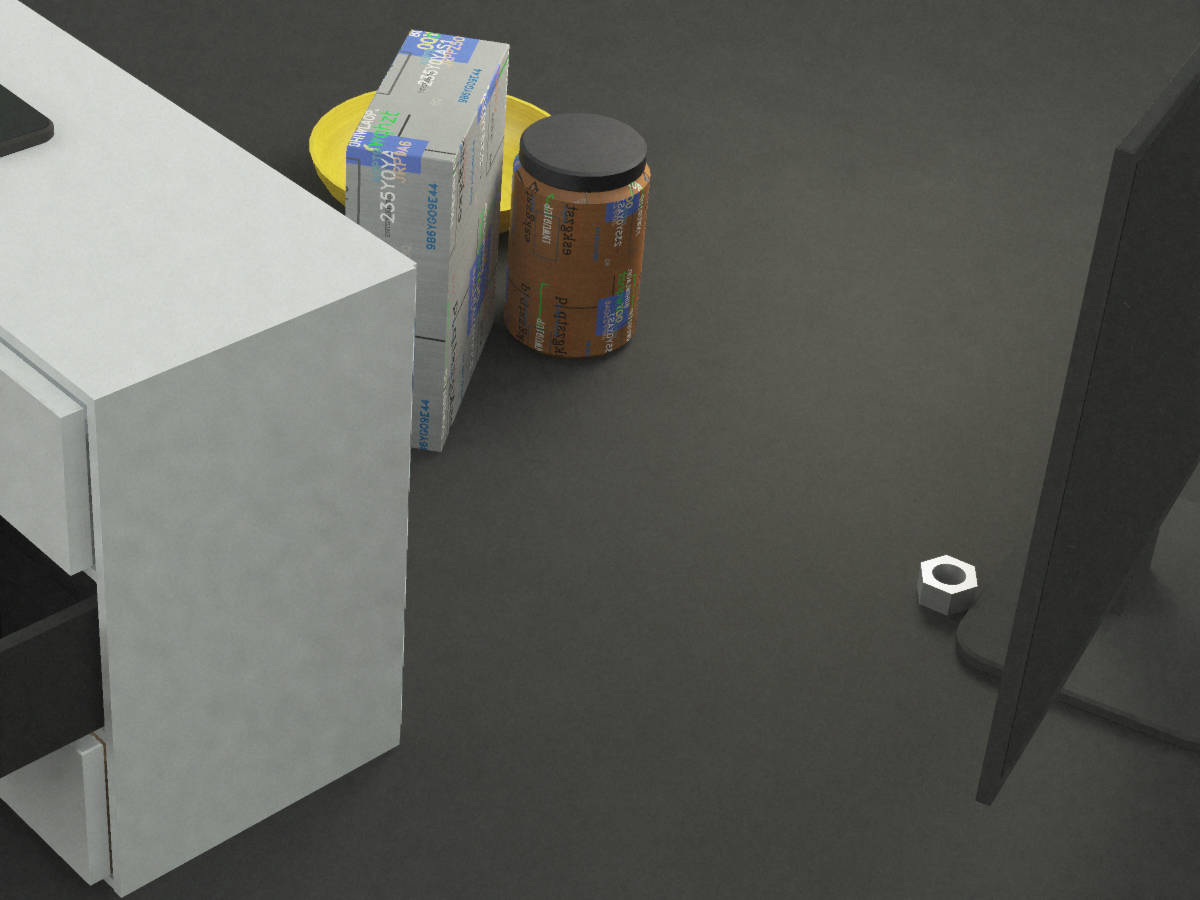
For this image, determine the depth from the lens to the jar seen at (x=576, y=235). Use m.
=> Its depth is about 1.64m.
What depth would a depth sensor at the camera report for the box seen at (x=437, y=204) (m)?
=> The camera is 1.50m from the box seen at (x=437, y=204).
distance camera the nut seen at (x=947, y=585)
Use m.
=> Approximately 1.50m.
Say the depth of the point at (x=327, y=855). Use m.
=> I'd estimate 1.31m.
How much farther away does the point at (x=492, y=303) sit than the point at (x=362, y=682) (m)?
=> It's 0.38m deeper.
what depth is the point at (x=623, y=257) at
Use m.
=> Roughly 1.66m.
